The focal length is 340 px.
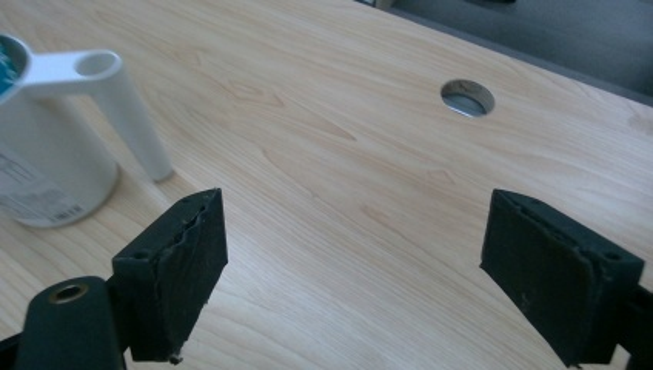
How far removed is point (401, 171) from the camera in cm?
25.9

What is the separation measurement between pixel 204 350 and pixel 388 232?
0.440 ft

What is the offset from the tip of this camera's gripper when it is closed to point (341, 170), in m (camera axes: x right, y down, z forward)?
(0.003, -0.018, 0.145)

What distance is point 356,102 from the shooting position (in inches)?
11.72

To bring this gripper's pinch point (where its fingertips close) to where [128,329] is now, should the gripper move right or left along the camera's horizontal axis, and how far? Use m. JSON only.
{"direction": "left", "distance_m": 0.047}

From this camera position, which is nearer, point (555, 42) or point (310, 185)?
point (310, 185)

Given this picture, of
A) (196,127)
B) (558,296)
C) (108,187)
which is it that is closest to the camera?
(558,296)

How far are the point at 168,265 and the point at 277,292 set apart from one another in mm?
149

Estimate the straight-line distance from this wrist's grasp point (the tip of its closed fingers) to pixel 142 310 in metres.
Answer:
0.068

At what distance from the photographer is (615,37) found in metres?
1.377

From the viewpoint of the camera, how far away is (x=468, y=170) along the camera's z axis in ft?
0.860

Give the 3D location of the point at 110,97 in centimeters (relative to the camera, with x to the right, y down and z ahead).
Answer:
(-11.4, -4.6, 17.5)

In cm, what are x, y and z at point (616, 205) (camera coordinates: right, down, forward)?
(21.8, 1.6, 24.9)

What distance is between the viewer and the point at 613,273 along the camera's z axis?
0.060 m

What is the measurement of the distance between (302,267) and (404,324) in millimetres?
70

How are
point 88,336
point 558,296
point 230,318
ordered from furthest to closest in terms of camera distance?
point 230,318 > point 558,296 > point 88,336

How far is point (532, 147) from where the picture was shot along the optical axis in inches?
10.94

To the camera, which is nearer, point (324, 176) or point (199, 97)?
point (324, 176)

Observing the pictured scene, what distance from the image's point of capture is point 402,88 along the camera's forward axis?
0.310m

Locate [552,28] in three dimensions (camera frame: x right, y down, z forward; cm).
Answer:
(95.3, -65.7, 139.9)

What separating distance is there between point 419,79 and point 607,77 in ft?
4.468

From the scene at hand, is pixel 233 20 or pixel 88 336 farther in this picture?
pixel 233 20

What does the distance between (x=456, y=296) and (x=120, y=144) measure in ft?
0.889

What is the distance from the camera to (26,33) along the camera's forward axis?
0.338 m

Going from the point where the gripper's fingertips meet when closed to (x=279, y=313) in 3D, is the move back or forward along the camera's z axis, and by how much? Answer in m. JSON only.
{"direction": "forward", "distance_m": 0.086}

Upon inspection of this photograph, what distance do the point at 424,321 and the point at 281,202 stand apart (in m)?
0.121

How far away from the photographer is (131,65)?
1.038ft
